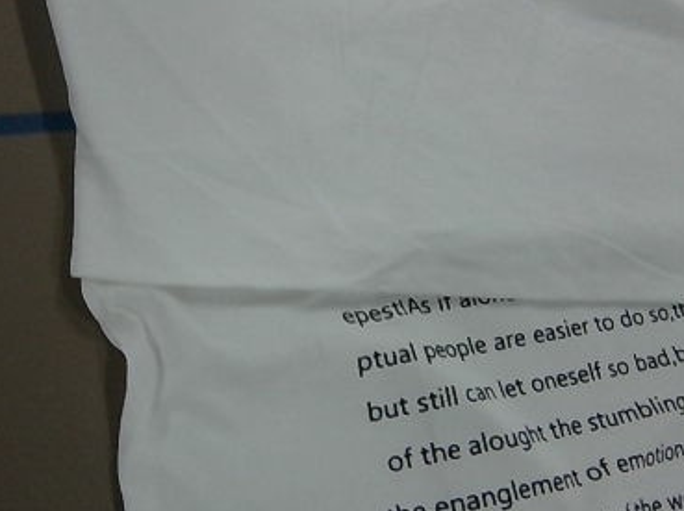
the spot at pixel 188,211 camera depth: 32.4 cm
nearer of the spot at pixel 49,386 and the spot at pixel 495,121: The spot at pixel 49,386
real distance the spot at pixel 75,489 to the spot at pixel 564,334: 20.9 cm
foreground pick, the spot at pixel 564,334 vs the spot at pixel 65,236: The spot at pixel 65,236
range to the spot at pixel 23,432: 28.4 cm
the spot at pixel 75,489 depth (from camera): 28.6 cm
